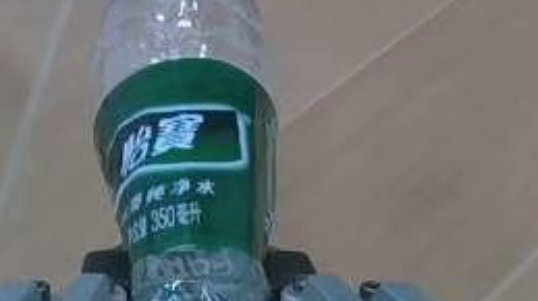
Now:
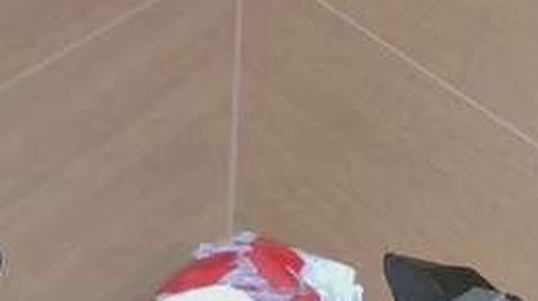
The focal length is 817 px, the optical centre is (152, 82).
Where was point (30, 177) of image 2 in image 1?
out of view
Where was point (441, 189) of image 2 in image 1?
out of view
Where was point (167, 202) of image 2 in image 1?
out of view
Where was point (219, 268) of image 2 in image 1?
out of view
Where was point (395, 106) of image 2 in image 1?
out of view
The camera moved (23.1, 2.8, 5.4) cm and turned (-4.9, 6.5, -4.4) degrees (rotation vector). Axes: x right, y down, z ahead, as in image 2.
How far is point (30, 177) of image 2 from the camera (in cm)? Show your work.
Match in image 1: out of view, so can't triangulate
Estimated depth ≈ 31.8 cm
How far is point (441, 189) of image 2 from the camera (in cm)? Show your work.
Match in image 1: out of view, so can't triangulate
Estimated depth ≈ 30.2 cm
